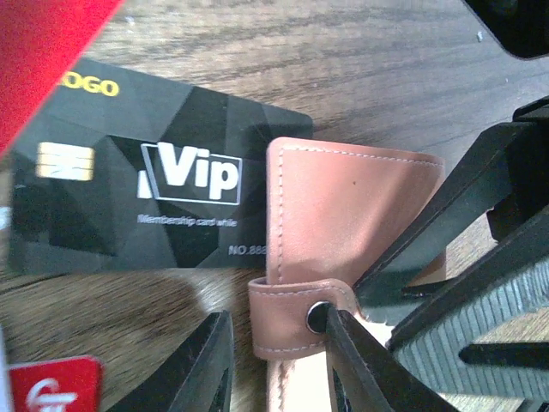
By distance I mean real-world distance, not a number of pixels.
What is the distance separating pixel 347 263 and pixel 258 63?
72 mm

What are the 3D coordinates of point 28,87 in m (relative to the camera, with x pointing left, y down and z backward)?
(0.059, -0.028, -0.078)

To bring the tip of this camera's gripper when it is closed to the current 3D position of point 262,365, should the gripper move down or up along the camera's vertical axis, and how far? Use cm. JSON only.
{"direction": "down", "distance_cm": 1.8}

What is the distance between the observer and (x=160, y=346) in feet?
0.311

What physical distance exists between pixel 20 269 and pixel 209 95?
0.067m

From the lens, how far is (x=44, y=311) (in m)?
0.080

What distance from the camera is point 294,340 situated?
9.4 centimetres

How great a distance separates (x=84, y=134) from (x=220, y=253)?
0.049 metres

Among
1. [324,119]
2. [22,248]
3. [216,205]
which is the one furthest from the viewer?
[324,119]

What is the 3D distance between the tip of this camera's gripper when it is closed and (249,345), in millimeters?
20

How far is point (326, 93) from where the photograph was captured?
12.6cm

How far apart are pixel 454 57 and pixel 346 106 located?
8.4 cm

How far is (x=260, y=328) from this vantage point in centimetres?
9.5

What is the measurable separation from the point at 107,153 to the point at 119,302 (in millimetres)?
40

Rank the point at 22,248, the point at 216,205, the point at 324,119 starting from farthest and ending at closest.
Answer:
1. the point at 324,119
2. the point at 216,205
3. the point at 22,248

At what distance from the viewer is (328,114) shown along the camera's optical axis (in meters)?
0.127

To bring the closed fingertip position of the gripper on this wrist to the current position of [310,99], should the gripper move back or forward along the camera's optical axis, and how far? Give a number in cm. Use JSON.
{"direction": "forward", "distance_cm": 2.7}

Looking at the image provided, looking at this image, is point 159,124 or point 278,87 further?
point 278,87

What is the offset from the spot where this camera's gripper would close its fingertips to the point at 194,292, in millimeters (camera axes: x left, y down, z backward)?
(26, -10, -5)

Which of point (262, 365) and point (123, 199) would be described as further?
point (262, 365)

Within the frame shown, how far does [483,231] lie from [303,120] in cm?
13.0

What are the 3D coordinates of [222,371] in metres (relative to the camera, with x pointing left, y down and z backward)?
(0.014, 0.042, -0.086)

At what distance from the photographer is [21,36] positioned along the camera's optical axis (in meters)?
0.077

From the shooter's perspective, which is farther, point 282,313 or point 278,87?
point 278,87

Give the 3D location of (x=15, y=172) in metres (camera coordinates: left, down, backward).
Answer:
(0.061, -0.008, -0.077)

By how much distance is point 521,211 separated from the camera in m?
0.108

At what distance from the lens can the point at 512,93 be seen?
20.3 cm
